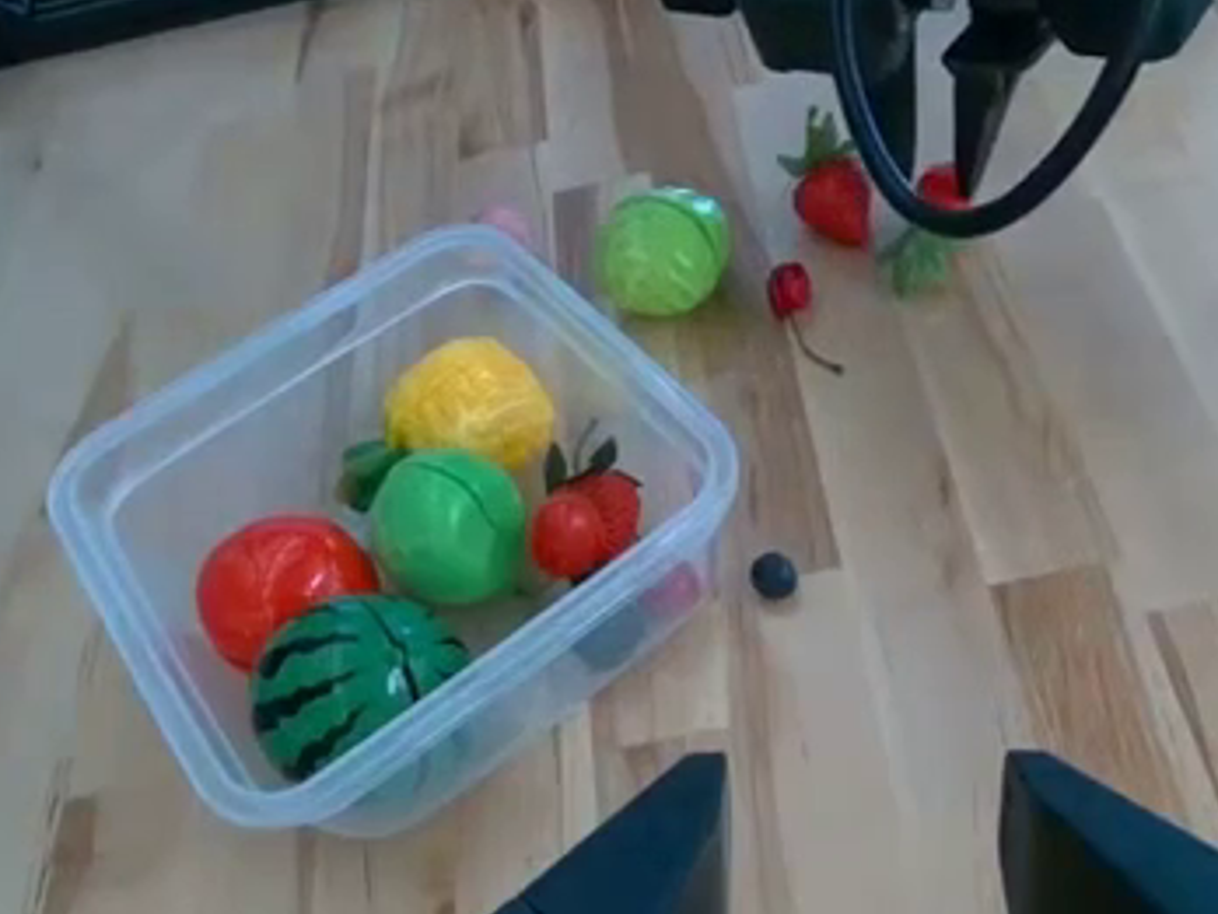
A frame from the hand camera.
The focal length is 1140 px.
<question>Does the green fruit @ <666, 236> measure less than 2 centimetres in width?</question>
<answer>no</answer>
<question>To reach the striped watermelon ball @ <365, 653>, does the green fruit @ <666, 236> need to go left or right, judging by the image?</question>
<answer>left</answer>
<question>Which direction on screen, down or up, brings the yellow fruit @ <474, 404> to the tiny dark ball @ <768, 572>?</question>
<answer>down</answer>
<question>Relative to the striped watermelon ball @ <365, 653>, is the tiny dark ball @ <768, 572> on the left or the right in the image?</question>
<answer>right</answer>
